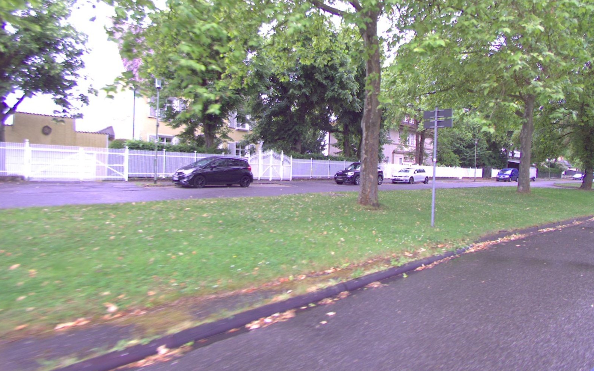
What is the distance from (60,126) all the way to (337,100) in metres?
18.8

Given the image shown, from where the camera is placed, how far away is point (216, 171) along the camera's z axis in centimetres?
1826

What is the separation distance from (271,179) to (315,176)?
5.00 metres

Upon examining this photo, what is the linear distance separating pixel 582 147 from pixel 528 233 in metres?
24.1

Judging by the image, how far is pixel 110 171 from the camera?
1982 centimetres

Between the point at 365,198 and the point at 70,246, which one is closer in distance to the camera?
the point at 70,246

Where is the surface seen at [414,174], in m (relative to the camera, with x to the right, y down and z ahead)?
(9.91, -0.92, 31.11)

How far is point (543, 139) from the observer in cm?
2742

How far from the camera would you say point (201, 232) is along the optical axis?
22.7ft

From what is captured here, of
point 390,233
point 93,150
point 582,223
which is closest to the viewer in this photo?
point 390,233

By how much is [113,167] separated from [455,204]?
54.9 feet

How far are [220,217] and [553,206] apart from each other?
1481cm

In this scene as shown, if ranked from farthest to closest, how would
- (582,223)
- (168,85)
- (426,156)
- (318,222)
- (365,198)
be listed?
(426,156) → (582,223) → (365,198) → (318,222) → (168,85)

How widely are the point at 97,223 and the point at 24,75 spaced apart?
46.7 feet

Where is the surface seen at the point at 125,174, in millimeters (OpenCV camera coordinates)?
(-9190, -560, 20386)

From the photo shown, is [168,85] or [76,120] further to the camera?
[76,120]

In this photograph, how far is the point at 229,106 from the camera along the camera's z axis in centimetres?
2450

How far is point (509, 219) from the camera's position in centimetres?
1136

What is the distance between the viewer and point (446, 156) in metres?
45.2

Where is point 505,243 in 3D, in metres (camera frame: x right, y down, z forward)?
(4.82, 1.30, 8.45)

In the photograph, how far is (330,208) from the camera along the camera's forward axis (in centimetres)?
1028

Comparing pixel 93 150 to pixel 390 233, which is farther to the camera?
pixel 93 150

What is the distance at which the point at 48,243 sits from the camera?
560cm
